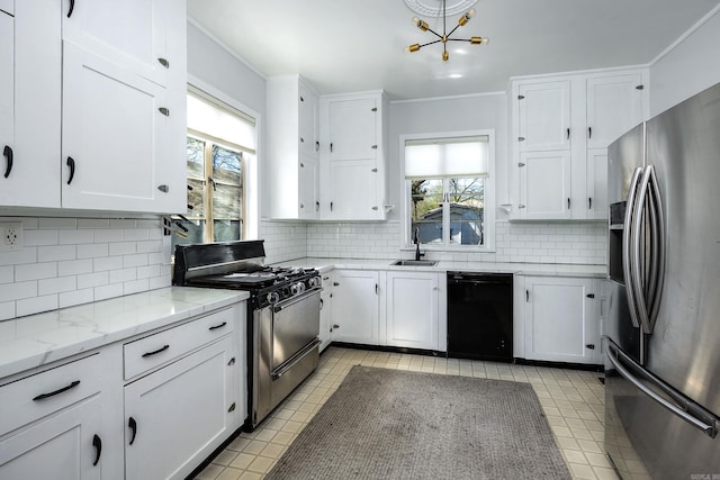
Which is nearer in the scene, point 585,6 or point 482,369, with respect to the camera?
point 585,6

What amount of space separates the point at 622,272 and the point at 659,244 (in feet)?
1.37

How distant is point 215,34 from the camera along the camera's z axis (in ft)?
8.92

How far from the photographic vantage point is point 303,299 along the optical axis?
278 cm

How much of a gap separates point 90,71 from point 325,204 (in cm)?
267

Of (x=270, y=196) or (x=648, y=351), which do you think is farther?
(x=270, y=196)

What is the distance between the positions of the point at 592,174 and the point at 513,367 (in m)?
1.93

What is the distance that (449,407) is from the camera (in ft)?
8.38

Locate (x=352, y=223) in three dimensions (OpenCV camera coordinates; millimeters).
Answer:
(-88, -203, 4324)

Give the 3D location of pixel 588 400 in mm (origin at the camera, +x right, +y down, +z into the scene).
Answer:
(1690, 1187, 2652)

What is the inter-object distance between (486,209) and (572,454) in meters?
2.49

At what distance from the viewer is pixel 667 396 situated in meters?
1.41

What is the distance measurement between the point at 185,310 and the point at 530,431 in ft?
7.07

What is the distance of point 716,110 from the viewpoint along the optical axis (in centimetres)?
123

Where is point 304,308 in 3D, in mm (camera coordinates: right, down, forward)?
(-434, 534, 2799)

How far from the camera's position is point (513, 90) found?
352 centimetres

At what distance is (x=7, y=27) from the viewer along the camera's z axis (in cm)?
123

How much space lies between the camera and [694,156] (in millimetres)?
1322

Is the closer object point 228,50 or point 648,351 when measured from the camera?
point 648,351

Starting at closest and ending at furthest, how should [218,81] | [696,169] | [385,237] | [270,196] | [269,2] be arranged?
[696,169], [269,2], [218,81], [270,196], [385,237]

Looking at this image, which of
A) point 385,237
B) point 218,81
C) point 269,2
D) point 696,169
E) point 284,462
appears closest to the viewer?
point 696,169

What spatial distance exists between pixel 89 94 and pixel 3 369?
3.59 feet

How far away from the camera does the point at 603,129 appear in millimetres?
3326
